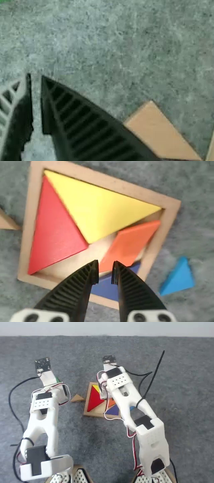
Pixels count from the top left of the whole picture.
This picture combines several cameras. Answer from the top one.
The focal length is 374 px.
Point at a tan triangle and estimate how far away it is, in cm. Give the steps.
Location: (159, 134)
Edges: (136, 110), (181, 160)
Span in pixels = √((181 − 136)² + (160 − 110)²) = 67 px
Physical span ≈ 3.0 cm
Depth = focal length × physical span / span in pixels = 374 × 3.0 / 67 = 16.7 cm
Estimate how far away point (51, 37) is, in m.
0.175
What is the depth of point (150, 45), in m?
0.177
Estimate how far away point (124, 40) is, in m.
0.177
